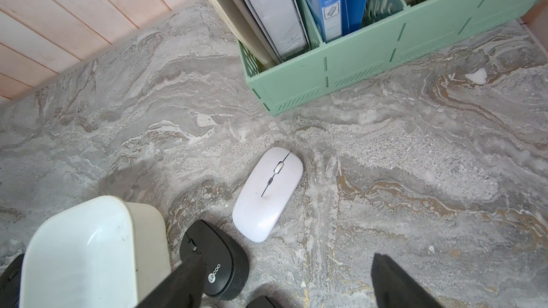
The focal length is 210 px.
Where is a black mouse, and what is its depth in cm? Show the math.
Location: (206, 240)
Edges: (191, 224), (239, 293)
Span in the image = √((239 - 191)² + (293 - 224)²) = 84 px
Actual span ≈ 9.9 cm
Depth = focal length · actual span / span in the image = 210 · 9.9 / 84 = 24.8 cm
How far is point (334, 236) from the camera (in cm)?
24.9
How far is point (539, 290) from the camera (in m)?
0.199
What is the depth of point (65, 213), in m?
0.267
